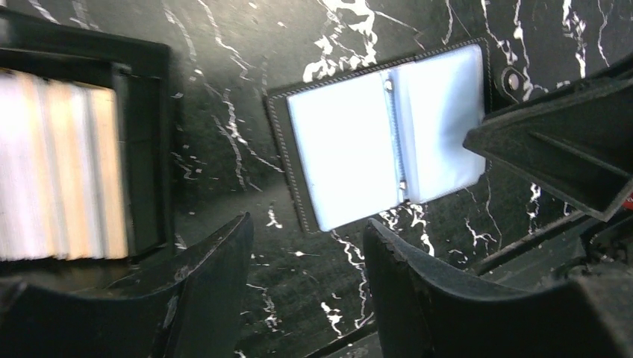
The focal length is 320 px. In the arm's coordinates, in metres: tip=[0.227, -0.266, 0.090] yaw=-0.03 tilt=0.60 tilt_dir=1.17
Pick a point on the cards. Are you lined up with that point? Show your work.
Cards: at (57, 163)
Where the gripper would land if lowered vertically: (281, 174)
Gap right in the image ~ -0.108 m
Gap up in the image ~ 0.026 m
Image right, in the arm's axes = (cos(yaw), sin(yaw)) = (cos(-0.03), sin(-0.03)) = (1.000, -0.030)
Image up, in the arm's axes = (-sin(yaw), cos(yaw)) = (0.030, 1.000)
Move = gap right * image right + gap up * image up = -0.108 * (1.000, -0.030) + 0.026 * (0.030, 1.000) = (-0.107, 0.029) m
Target = tip + move = (0.227, -0.266) + (-0.107, 0.029) = (0.120, -0.237) m
Distance to move = sqrt((-0.107)**2 + 0.029**2) = 0.111 m
Lined up (within 0.02 m)? 0.111 >= 0.02, so no
